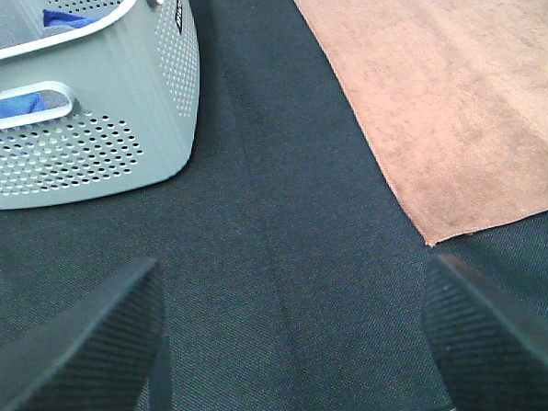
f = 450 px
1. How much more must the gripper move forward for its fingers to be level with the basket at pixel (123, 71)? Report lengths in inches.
9.1
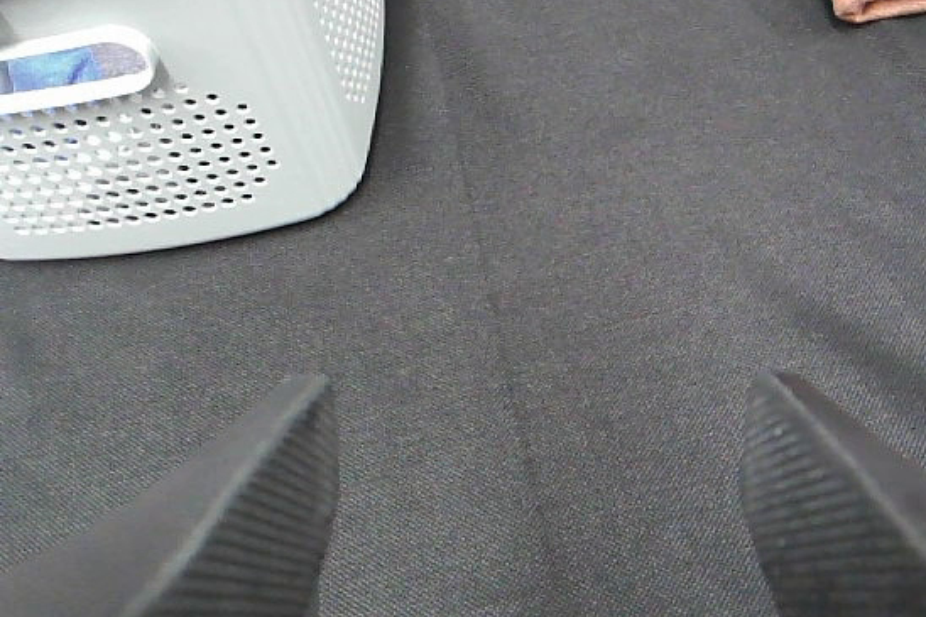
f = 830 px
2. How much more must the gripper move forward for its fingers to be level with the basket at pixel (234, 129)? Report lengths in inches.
10.0
